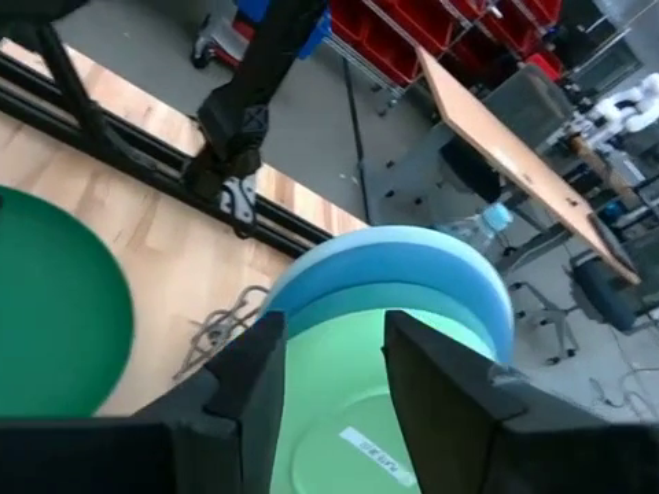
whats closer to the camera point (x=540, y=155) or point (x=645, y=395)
point (x=540, y=155)
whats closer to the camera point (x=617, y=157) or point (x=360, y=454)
point (x=360, y=454)
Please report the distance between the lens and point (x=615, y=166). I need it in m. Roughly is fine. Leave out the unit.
3.1
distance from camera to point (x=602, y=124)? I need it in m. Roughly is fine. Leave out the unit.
2.9
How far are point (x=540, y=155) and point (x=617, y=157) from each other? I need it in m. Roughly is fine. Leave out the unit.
0.5
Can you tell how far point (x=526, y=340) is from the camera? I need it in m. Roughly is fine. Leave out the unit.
2.9
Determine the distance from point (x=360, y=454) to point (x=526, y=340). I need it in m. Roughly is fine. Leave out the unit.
2.9
